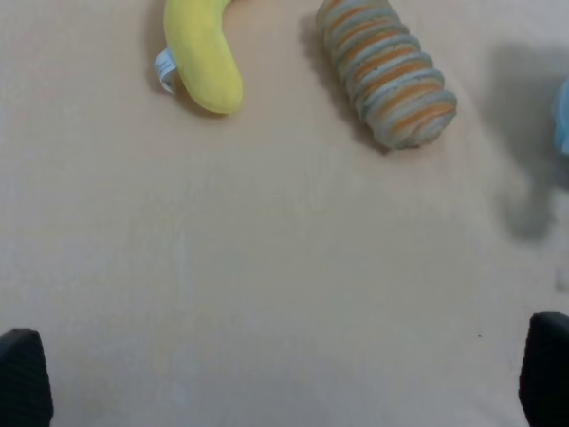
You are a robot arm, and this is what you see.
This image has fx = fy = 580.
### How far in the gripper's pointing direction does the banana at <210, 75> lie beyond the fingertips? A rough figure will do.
Around 33 cm.

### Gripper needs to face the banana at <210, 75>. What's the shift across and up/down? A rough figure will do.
Left: 4 cm; up: 1 cm.

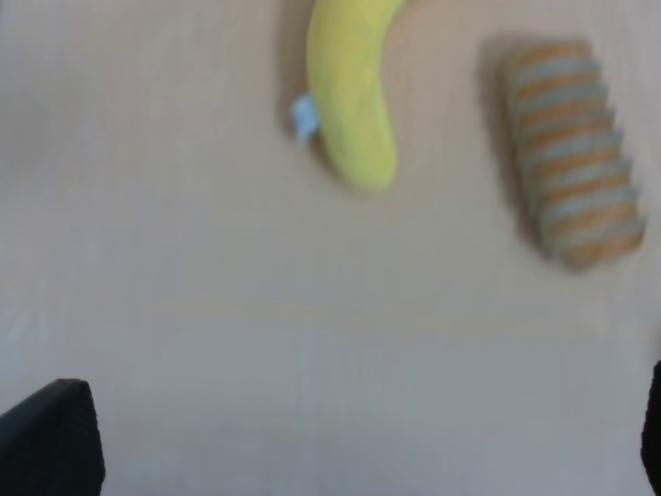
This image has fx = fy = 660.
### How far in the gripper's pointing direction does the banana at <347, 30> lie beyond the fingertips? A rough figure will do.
Around 30 cm.

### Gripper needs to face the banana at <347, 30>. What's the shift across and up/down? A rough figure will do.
Left: 0 cm; up: 4 cm.

